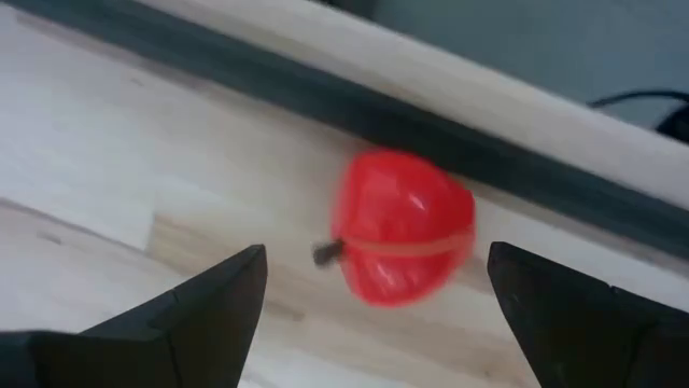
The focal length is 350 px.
Measured from the fingertips, the dark rail located at (355, 108) is three inches away.
